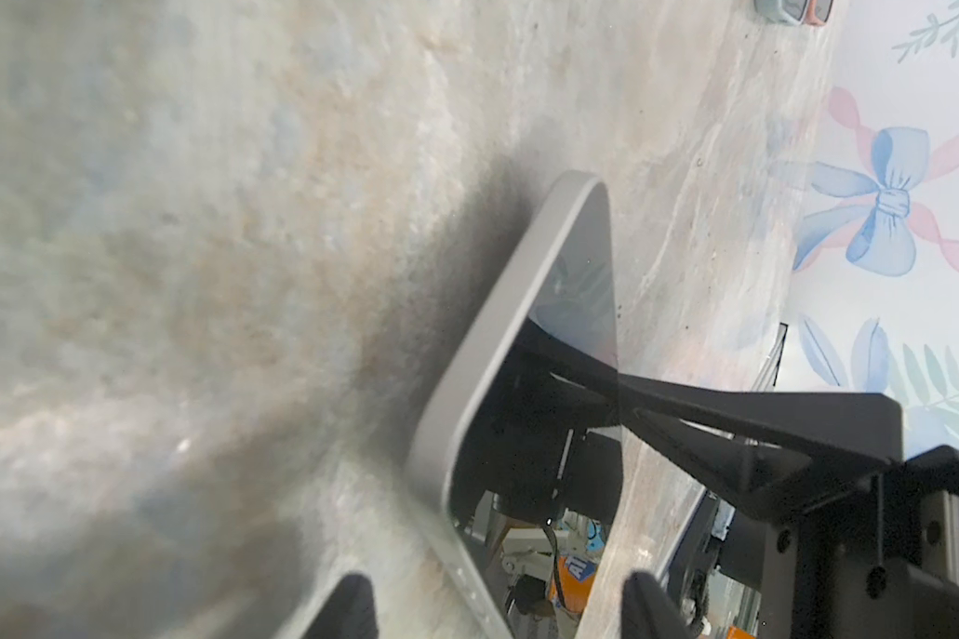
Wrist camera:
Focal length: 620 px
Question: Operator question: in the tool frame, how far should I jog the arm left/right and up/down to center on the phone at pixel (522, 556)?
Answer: right 0.006 metres, down 0.025 metres

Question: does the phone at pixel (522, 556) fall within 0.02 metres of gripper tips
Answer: no

